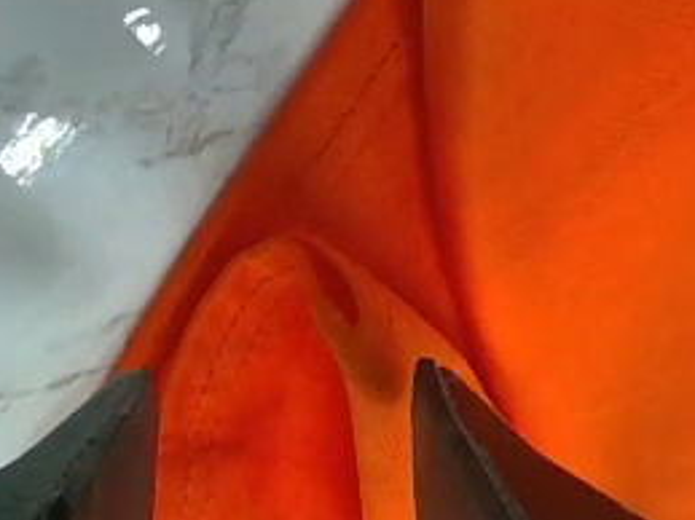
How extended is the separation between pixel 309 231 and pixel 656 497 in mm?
177

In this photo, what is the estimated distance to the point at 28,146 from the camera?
13.5cm

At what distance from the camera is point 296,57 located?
153 millimetres

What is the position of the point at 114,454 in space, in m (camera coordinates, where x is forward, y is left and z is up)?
(0.113, 0.025, -0.021)

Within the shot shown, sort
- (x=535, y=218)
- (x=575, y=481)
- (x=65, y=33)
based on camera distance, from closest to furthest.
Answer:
(x=575, y=481)
(x=65, y=33)
(x=535, y=218)

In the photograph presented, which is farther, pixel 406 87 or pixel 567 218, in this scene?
pixel 567 218

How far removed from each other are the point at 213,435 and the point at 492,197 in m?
0.064

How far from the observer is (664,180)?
200mm

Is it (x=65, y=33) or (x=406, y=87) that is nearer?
(x=65, y=33)

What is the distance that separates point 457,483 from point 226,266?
0.216 ft

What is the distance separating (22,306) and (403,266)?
0.230ft

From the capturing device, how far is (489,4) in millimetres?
145

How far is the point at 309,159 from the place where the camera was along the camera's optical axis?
16.4cm

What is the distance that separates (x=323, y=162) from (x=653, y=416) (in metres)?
0.140

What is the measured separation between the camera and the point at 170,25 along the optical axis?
5.38 inches

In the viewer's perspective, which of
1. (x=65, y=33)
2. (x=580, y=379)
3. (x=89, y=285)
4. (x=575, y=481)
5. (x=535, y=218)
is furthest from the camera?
(x=580, y=379)

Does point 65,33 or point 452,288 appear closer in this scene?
point 65,33

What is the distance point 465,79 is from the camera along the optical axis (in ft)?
0.513

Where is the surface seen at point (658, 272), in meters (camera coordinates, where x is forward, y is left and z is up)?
(0.220, -0.064, -0.003)

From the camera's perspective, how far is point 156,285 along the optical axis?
165 mm

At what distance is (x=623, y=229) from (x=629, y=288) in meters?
0.018

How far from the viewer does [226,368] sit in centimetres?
17.7

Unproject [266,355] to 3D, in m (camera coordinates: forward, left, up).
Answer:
(0.181, 0.014, -0.016)
